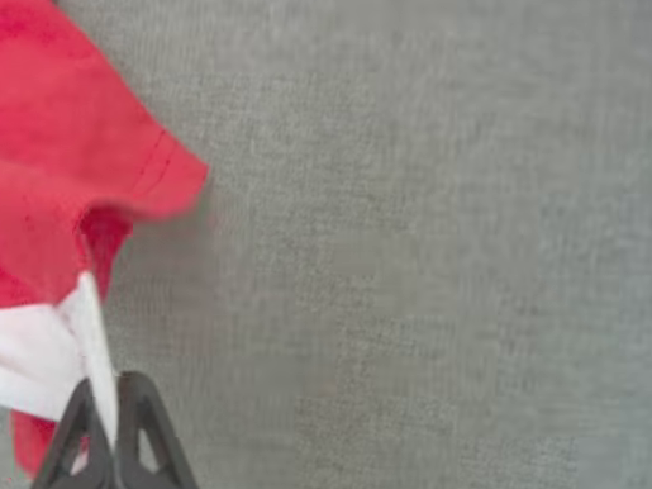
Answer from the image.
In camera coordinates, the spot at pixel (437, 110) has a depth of 227 millimeters.
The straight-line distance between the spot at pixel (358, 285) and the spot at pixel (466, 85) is 71 millimeters.
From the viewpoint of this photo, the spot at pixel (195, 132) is 220 millimeters away.
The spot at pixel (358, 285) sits 213 millimeters from the camera.
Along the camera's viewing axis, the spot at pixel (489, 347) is 212 millimeters out.
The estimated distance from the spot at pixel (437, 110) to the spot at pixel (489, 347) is 76 millimeters.
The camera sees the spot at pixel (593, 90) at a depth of 232 millimeters.
